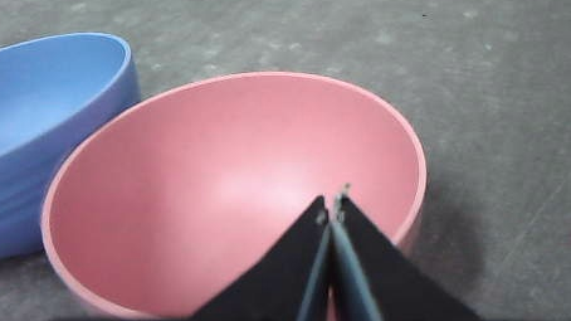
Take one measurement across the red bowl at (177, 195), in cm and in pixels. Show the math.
Actual size ≈ 14.5 cm
Edge pixels: (44, 244), (411, 130)
Apparent size = sqrt((411 - 44)^2 + (244 - 130)^2) = 384 px
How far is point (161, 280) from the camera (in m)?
0.253
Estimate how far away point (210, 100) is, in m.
0.289
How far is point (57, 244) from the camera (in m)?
0.199
